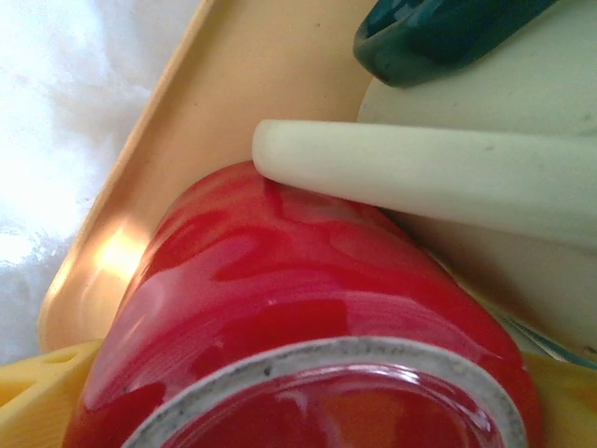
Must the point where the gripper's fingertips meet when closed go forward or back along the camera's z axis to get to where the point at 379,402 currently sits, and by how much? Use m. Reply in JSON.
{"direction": "back", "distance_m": 0.043}

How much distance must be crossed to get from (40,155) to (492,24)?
0.413 feet

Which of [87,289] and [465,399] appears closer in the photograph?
[465,399]

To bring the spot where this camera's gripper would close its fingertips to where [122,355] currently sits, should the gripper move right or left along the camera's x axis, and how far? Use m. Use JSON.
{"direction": "left", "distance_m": 0.024}

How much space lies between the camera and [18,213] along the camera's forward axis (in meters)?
0.119

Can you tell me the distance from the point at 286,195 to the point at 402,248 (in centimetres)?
2.7

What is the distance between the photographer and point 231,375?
46 mm

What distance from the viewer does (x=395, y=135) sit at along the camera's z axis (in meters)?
0.057

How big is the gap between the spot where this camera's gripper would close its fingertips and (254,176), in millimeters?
49

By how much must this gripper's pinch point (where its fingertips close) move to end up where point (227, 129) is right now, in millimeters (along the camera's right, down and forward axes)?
(-22, -65, 23)

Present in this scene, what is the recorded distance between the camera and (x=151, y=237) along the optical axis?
12.3 centimetres

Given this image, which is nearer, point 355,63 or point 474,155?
point 474,155

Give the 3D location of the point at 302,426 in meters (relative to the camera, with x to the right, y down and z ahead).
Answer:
(0.001, 0.027, 0.050)

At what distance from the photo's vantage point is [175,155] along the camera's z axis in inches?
4.61

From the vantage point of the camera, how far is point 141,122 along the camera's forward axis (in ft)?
0.357

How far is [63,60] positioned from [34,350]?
0.103 m

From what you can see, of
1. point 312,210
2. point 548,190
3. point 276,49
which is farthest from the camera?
point 276,49

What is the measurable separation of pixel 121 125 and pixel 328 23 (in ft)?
0.236

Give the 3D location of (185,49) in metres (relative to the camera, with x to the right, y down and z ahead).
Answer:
(-0.031, -0.051, 0.104)

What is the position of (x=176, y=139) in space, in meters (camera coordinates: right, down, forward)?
(-0.036, -0.028, 0.116)

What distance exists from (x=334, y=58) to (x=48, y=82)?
0.285ft

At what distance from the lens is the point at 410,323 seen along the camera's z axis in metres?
0.049

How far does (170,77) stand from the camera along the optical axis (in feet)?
0.348

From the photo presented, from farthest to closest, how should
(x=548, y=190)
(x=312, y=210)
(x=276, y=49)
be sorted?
(x=276, y=49), (x=312, y=210), (x=548, y=190)

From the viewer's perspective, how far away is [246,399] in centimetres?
4.8
